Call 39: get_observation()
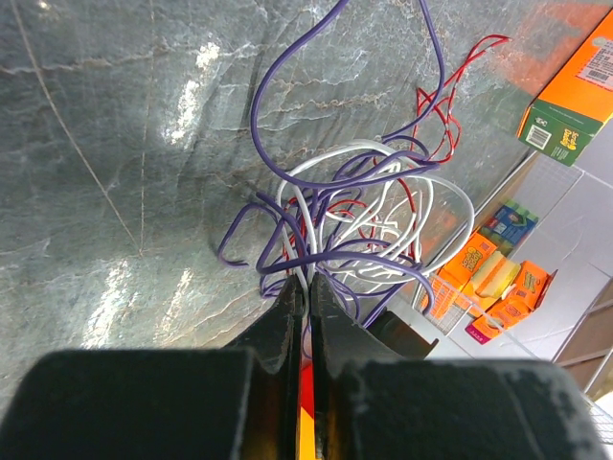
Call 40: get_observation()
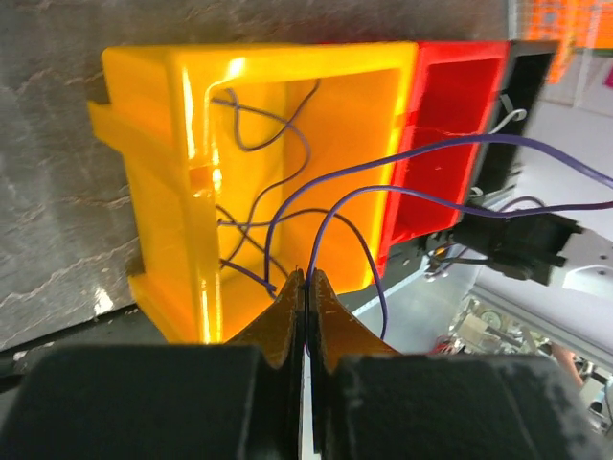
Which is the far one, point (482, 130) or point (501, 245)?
Point (501, 245), by depth.
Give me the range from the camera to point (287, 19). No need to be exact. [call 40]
I'd estimate 8 inches.
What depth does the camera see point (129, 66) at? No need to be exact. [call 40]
Maybe 5 inches.
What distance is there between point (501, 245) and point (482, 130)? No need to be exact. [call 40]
Just about 10 inches.
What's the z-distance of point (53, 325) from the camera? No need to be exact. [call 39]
Depth: 4 inches.
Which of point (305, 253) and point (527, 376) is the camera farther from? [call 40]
Point (305, 253) is the farther one.
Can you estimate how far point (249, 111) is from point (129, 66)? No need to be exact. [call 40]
It comes to 3 inches.
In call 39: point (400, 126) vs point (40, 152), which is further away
It's point (400, 126).
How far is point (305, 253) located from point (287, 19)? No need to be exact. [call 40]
Straight line: 6 inches.
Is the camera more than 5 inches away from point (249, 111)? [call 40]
Yes.
